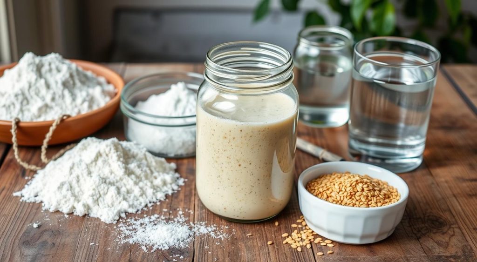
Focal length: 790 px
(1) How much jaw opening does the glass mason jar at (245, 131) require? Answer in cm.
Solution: 7.7 centimetres
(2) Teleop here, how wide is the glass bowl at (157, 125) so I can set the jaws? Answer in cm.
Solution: 8.3 centimetres
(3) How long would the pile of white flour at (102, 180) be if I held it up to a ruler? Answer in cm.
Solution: 13.8 centimetres
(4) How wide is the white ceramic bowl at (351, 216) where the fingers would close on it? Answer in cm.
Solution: 8.2 centimetres
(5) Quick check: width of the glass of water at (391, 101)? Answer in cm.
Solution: 7.1 centimetres
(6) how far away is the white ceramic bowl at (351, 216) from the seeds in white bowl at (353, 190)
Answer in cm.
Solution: 2.8 centimetres
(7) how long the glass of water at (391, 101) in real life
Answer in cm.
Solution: 11.6 centimetres
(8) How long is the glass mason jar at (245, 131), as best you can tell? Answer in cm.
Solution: 14.1 centimetres
